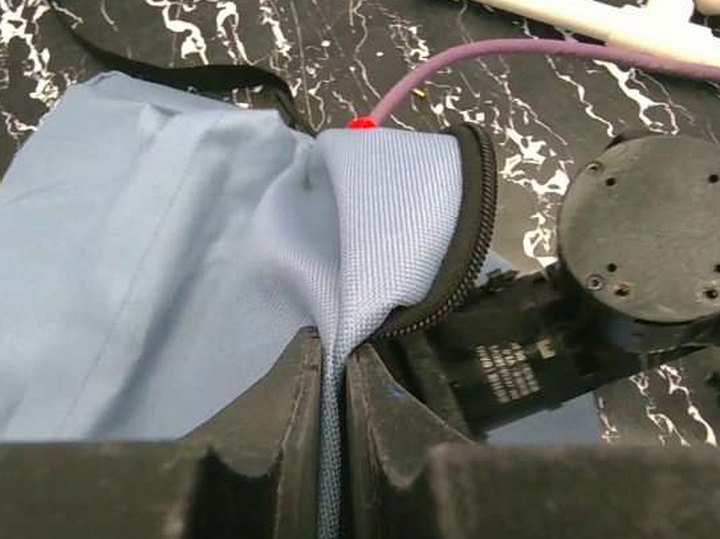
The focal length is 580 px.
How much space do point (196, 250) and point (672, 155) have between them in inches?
8.09

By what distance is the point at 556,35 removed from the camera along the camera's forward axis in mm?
483

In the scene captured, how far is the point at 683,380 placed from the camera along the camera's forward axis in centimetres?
39.4

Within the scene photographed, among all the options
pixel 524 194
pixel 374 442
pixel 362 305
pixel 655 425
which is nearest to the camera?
pixel 374 442

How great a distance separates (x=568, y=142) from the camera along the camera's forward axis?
453mm

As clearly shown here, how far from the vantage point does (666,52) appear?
44.7 centimetres

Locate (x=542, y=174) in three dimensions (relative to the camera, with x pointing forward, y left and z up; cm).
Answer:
(44.7, -14.1, 7.4)

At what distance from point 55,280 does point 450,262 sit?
234mm

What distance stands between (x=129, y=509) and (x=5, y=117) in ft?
1.91

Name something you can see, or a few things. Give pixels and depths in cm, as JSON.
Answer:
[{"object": "student bag", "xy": [135, 285], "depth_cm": 27.3}]

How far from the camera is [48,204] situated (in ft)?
1.02

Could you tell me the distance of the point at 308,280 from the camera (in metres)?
0.14

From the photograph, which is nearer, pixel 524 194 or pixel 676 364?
pixel 676 364

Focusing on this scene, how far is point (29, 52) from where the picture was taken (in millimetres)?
523

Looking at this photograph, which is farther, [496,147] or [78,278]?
[496,147]

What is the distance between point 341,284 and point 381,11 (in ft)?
1.44

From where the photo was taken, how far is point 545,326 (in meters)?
0.23

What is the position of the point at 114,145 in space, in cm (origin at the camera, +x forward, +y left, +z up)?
(31.9, 13.9, 7.0)
